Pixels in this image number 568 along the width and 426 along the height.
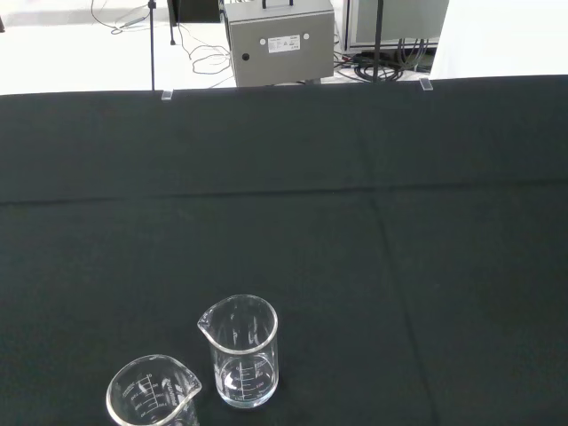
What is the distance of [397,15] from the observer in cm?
221.7

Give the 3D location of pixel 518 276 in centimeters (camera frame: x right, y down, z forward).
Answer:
(28.6, 7.7, 67.3)

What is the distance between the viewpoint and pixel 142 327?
2.020 feet

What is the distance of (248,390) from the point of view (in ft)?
1.715

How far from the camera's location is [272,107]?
3.266 ft

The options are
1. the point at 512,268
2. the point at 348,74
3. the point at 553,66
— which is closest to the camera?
the point at 512,268

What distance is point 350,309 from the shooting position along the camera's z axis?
2.081ft

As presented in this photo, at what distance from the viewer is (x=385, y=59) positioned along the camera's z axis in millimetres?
2389

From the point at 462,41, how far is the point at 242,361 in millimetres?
1507

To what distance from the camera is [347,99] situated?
1.014 metres

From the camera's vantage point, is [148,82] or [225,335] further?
[148,82]

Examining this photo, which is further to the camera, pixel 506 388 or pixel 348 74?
pixel 348 74

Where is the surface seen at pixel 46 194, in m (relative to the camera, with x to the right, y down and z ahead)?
(-0.352, -0.028, 0.801)

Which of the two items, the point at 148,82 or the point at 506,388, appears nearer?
the point at 506,388

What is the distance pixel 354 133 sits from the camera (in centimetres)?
92.5

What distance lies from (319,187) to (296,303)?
227 millimetres

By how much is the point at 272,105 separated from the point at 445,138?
1.037 feet

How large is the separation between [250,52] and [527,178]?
1.328m

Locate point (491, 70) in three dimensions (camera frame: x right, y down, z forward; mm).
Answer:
(584, -410, 1563)

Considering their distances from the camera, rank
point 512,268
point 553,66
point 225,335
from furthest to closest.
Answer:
point 553,66 > point 512,268 > point 225,335

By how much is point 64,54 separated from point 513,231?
254.1 centimetres

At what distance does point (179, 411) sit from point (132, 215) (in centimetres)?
36.4

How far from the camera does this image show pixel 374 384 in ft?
1.835
